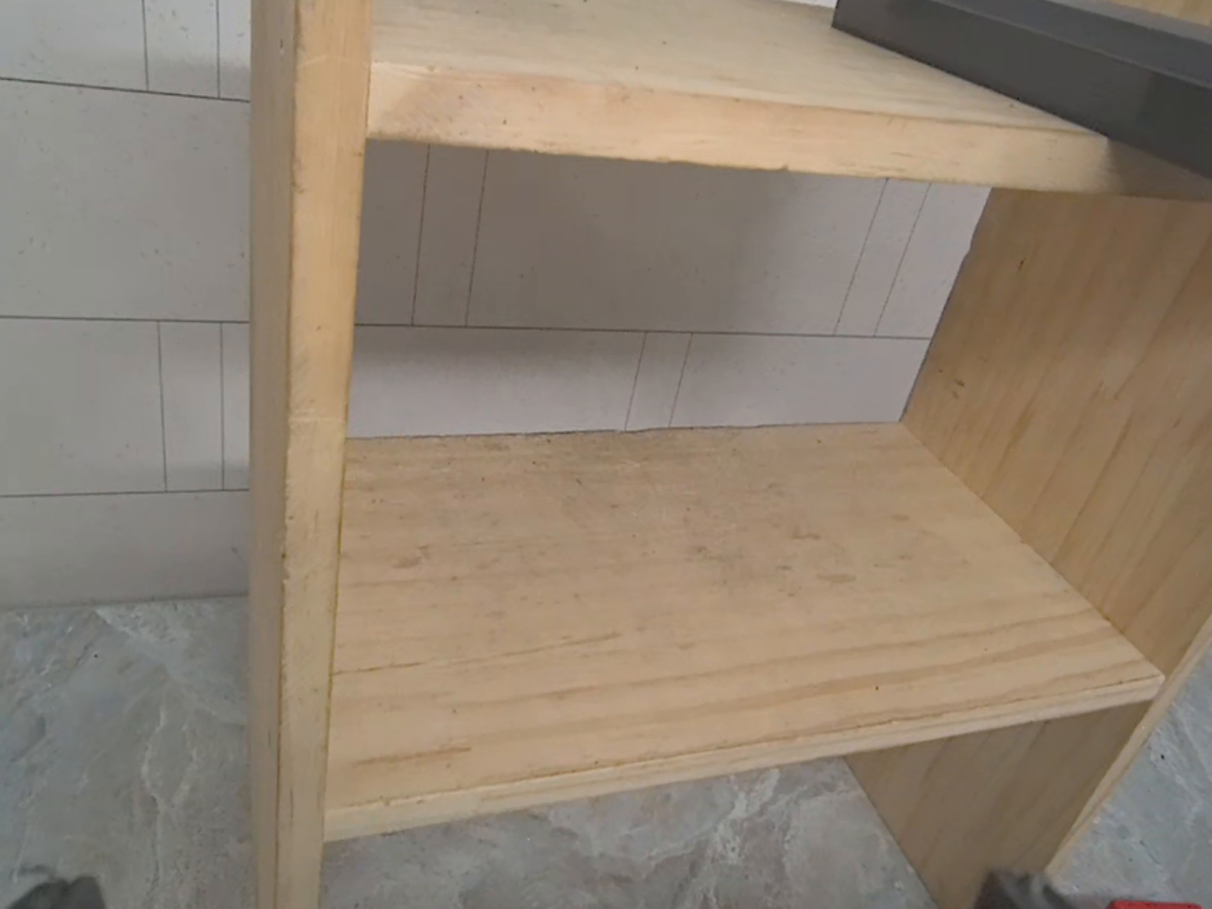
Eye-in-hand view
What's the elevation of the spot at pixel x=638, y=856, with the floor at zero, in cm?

0.0

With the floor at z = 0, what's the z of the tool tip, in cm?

38.7

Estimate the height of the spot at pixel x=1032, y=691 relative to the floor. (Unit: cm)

21.1

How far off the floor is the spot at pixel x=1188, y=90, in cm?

44.5

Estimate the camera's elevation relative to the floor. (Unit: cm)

47.8

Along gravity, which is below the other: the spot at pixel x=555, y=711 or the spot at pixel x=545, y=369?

spot at pixel x=545, y=369

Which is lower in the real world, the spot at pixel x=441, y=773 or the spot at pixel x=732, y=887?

spot at pixel x=732, y=887

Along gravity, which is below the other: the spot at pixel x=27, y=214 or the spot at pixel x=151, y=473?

spot at pixel x=151, y=473

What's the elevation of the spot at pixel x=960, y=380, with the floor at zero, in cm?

25.0

